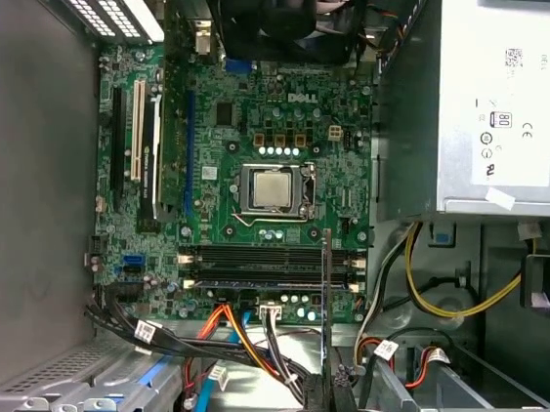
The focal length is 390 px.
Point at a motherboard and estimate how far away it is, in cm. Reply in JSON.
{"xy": [232, 161], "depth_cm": 34.7}
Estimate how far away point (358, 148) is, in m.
0.35
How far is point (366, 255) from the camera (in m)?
0.35
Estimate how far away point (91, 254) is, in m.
0.33
